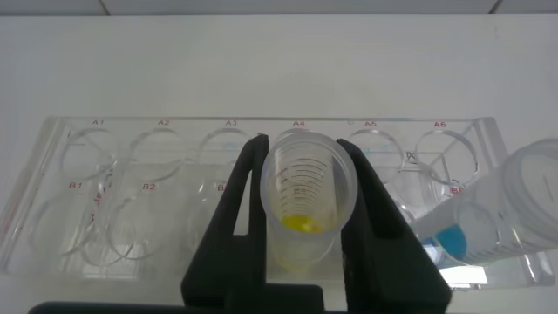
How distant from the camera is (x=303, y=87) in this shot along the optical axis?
0.25 metres

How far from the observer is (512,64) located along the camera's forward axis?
25.8cm

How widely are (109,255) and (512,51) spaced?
38.1 centimetres

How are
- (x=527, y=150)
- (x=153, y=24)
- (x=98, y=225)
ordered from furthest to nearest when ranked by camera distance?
(x=153, y=24), (x=98, y=225), (x=527, y=150)

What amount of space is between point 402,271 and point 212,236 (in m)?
0.05

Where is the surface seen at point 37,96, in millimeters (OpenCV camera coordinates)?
(-213, -57, 249)

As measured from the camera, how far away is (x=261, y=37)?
0.916 ft

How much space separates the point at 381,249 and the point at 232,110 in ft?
0.62

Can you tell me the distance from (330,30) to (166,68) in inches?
6.43

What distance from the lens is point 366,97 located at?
0.24 metres

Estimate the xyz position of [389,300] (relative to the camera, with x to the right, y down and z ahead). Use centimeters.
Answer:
(2.5, 3.1, 6.3)

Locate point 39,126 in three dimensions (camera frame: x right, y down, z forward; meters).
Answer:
(-0.200, -0.029, 0.236)

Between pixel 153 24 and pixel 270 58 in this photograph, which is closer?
pixel 270 58

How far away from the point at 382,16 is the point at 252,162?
10.35 inches

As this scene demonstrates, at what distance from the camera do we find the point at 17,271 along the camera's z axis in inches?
7.27

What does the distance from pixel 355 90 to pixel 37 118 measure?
0.28 m

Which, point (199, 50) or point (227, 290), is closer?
point (227, 290)

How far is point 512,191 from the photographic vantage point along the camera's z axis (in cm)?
8.5

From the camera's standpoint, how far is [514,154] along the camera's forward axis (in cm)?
8.9

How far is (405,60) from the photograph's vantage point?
0.858 ft

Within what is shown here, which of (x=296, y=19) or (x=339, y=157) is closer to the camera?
(x=339, y=157)

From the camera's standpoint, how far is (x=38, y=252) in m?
0.19

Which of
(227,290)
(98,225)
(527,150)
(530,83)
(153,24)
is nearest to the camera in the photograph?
(227,290)
